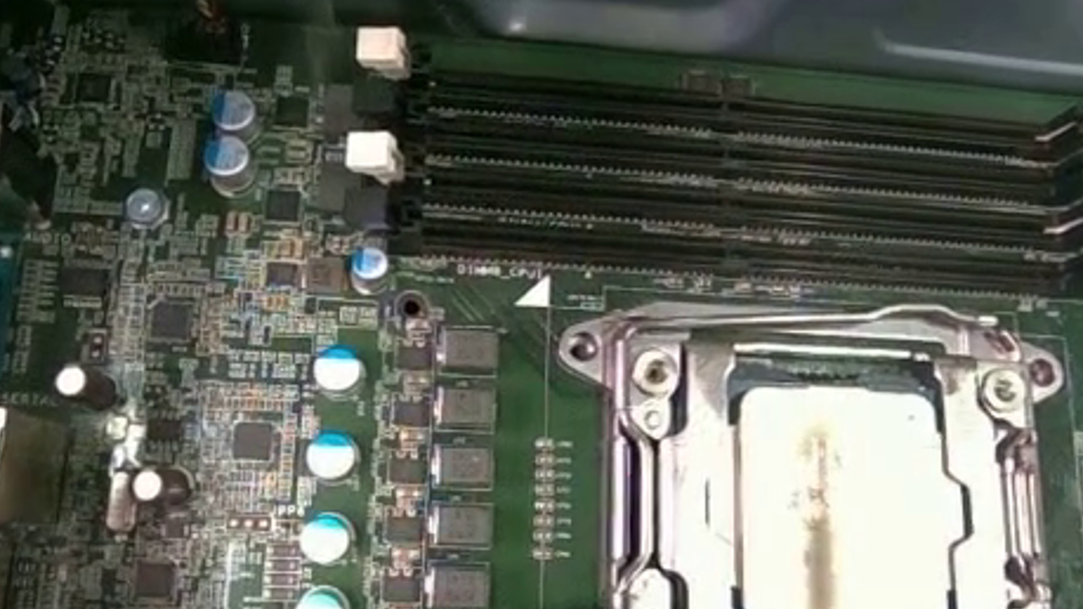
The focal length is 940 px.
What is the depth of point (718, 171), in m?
0.189
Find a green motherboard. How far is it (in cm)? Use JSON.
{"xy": [208, 310], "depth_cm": 17.2}
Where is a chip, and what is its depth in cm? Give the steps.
Location: (456, 584)
Edge pixels: (428, 587), (489, 587)
Span in the image = 489 - 428 = 61 px
Physical span ~ 1.0 cm
Distance = focal length * physical span / span in the image = 940 * 1.0 / 61 = 15.4 cm
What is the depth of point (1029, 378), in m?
0.184
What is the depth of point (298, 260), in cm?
17.6
